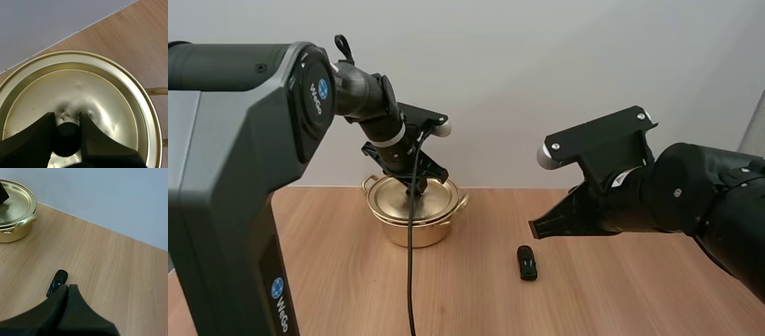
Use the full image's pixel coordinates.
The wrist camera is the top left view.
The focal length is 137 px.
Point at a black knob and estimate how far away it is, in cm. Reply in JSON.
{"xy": [67, 140], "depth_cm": 11.0}
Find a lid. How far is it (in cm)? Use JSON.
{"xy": [107, 101], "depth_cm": 13.5}
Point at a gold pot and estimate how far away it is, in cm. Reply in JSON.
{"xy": [150, 120], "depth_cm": 12.7}
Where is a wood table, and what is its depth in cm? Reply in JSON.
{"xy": [163, 42], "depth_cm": 22.0}
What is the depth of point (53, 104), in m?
0.139
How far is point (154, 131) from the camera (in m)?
0.125
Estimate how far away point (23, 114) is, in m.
0.139
